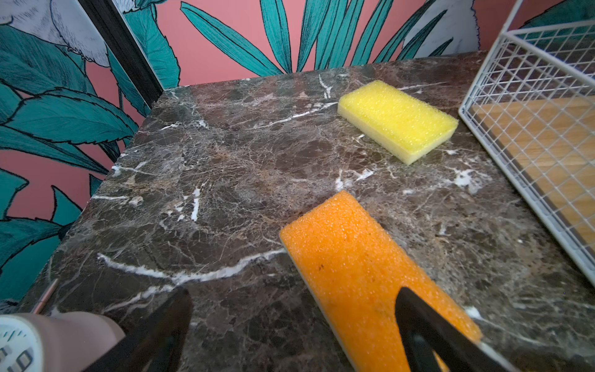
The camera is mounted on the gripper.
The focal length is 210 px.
how far sideways is the orange sponge at pixel (354, 266) from the tool tip Answer: Right by 4.2 centimeters
Along the line the hand is pointing, how far ahead of the fingertips does the orange sponge at pixel (354, 266) lie? Answer: 4.0 centimeters
